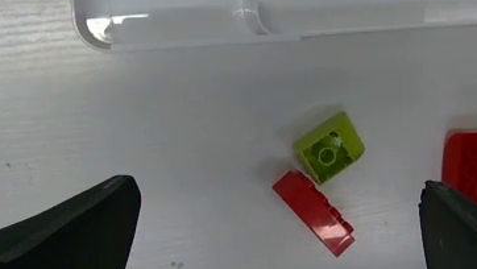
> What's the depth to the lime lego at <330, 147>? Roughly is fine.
372 millimetres
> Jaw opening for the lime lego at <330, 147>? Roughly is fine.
46 millimetres
